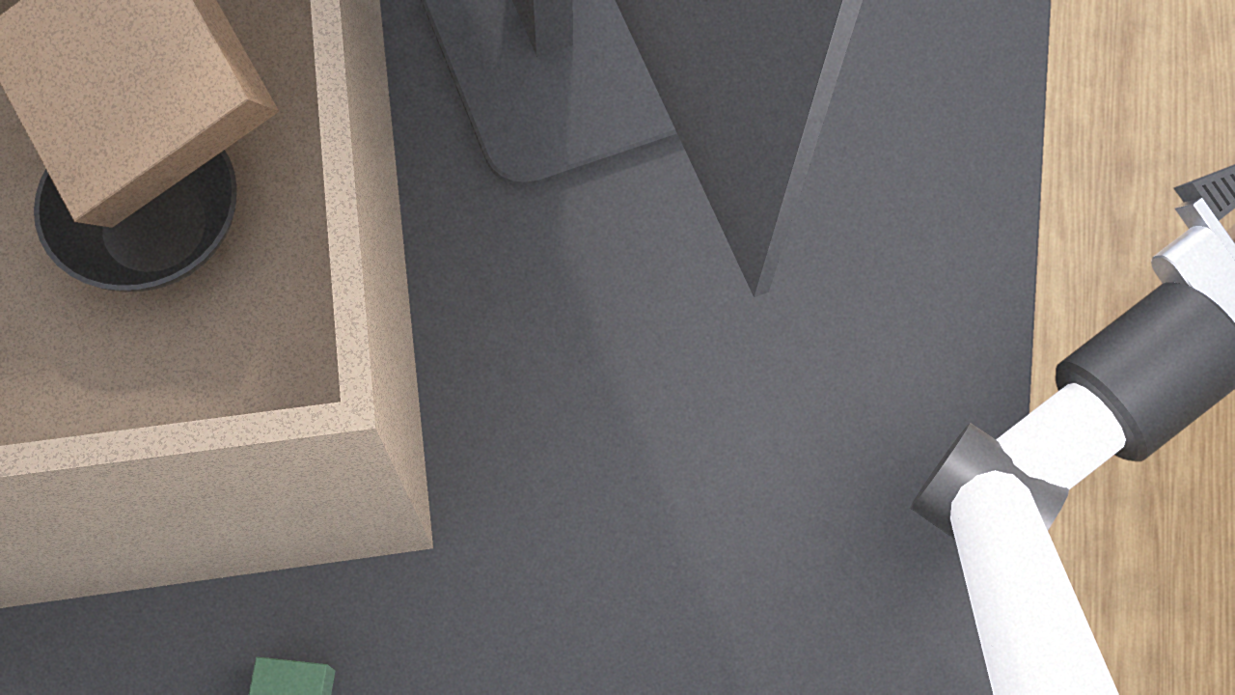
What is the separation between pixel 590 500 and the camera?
2.481ft

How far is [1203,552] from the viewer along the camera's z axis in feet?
5.64

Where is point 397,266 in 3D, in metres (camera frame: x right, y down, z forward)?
(-0.123, -0.045, 0.743)

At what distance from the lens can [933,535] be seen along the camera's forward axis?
2.472 ft

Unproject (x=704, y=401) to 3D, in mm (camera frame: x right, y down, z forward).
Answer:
(51, 31, 779)

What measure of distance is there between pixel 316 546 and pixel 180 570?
75 millimetres

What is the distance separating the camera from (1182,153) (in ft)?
6.34

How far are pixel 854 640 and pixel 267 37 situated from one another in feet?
1.72

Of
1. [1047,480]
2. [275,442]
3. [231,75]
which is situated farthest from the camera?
[231,75]

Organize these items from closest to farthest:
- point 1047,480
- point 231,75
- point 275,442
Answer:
point 275,442 → point 1047,480 → point 231,75

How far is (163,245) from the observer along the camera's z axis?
80.0 centimetres

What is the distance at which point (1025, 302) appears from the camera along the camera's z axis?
0.81m

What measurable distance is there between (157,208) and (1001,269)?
516 mm

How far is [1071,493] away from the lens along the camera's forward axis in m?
1.74

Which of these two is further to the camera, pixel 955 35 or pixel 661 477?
pixel 955 35

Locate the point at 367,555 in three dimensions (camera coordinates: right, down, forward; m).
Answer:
(-0.139, 0.115, 0.737)

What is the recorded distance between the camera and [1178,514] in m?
1.74

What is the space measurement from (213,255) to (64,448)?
0.941 ft

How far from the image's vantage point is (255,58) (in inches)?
33.60

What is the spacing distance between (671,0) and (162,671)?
1.449 feet

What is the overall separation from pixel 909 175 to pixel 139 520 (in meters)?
0.50

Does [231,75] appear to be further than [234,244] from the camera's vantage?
No
